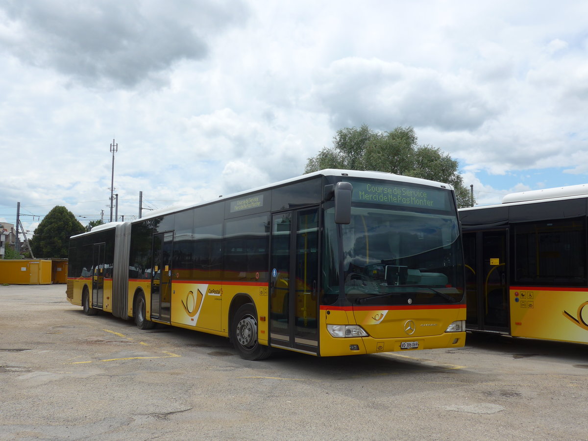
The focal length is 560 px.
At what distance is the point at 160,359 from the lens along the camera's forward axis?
9828 mm

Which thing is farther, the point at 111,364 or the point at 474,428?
the point at 111,364

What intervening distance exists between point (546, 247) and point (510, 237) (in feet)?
2.67

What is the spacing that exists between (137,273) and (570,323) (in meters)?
10.8

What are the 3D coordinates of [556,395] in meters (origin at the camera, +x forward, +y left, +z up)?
(6.97, -3.26, -2.18)

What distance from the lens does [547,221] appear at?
1079 cm

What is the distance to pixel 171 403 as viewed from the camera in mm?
6488

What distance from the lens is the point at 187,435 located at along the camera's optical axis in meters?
5.24

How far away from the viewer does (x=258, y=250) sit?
9.65m

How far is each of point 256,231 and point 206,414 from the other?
4.26 m

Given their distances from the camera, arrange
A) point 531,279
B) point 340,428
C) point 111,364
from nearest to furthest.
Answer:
point 340,428 → point 111,364 → point 531,279

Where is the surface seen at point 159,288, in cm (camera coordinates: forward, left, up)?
(1397, 334, -170)

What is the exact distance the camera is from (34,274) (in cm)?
5047

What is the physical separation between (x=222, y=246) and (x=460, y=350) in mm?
5440

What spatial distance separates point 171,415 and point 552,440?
12.3ft

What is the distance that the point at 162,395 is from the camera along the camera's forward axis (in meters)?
6.88

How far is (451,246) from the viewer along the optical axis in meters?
8.91

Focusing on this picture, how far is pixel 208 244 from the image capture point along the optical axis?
11633mm

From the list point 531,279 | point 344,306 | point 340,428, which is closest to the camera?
point 340,428

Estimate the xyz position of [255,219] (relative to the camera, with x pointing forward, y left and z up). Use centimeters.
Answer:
(994, 69, 1)

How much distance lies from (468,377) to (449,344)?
23.4 inches

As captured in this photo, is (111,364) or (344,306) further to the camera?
(111,364)
